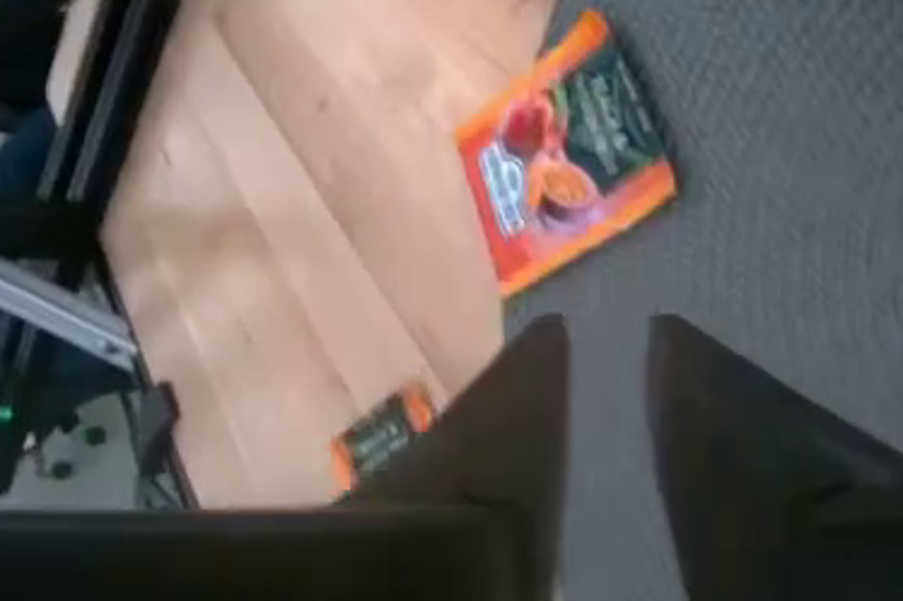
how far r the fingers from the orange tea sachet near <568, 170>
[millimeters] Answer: around 141 mm
